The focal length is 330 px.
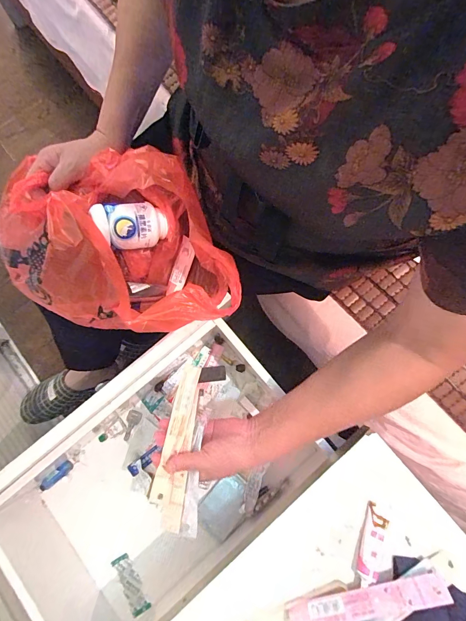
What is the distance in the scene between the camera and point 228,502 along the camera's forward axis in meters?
0.58

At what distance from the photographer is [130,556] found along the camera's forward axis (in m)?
0.57

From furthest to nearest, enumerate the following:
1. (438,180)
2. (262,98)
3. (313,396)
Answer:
(313,396), (262,98), (438,180)

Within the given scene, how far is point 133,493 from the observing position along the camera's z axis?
59.3 centimetres

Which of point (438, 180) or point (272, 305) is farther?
point (272, 305)

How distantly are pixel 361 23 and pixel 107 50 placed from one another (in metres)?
0.69

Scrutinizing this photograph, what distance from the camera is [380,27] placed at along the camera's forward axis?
0.531ft

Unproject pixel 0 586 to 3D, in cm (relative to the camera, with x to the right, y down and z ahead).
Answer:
(-38.5, 45.5, 55.1)

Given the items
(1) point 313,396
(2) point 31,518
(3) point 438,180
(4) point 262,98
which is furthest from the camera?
(2) point 31,518

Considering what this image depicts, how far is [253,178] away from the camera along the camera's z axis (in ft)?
0.93

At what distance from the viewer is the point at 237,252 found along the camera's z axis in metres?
0.41

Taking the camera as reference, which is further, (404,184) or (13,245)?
(13,245)

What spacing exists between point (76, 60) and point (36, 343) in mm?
809

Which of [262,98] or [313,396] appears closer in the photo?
[262,98]

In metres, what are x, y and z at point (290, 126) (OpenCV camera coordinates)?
(0.039, -0.125, 0.214)

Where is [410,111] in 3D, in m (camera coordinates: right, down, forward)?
(0.094, -0.105, 0.169)

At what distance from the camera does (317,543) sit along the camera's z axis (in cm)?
42.2

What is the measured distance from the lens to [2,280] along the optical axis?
103.8cm

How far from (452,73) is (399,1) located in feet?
0.14

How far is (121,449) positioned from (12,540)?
20.4 cm

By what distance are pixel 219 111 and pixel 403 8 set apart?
0.14 m

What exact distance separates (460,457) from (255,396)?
0.33 metres

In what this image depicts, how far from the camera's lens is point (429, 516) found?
16.56 inches
